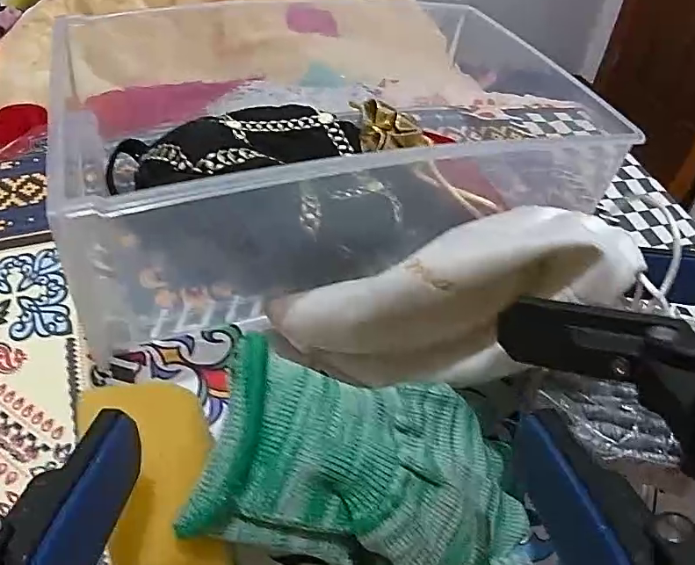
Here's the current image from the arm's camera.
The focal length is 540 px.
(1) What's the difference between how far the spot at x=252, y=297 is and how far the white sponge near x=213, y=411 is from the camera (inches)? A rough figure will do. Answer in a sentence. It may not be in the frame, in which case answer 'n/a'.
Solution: n/a
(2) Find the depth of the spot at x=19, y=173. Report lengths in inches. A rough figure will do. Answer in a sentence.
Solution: The camera sees the spot at x=19, y=173 at a depth of 10 inches.
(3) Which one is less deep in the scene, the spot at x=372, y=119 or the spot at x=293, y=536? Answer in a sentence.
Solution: Between the spot at x=372, y=119 and the spot at x=293, y=536, the lens is nearest to the spot at x=293, y=536.
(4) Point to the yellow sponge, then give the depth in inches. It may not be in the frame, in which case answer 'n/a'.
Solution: x=154, y=496, 5 inches
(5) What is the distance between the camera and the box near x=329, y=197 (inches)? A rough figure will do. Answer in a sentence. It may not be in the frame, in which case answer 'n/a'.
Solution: The depth of the box near x=329, y=197 is 7 inches.
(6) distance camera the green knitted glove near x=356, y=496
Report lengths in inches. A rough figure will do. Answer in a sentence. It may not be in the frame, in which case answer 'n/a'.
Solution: The green knitted glove near x=356, y=496 appears at a camera distance of 5 inches.
